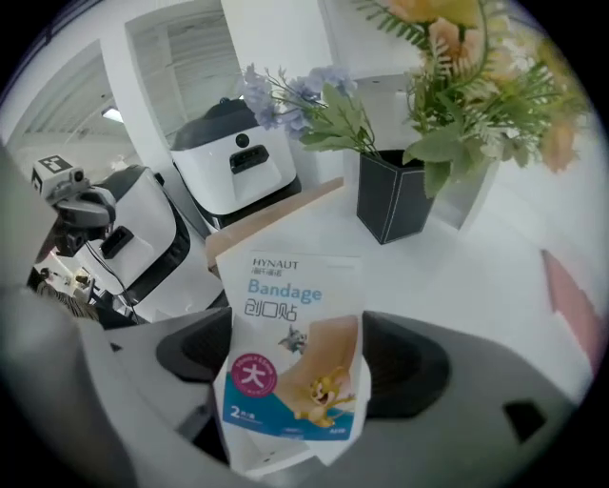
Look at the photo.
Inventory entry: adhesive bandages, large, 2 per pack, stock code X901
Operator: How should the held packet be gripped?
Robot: Gently, by its side edges
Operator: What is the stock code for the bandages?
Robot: X901
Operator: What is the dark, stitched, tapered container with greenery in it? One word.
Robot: Vase
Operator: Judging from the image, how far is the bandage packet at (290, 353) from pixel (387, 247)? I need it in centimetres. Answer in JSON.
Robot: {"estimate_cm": 20}
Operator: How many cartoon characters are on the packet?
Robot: There are two cartoon characters on the packet.
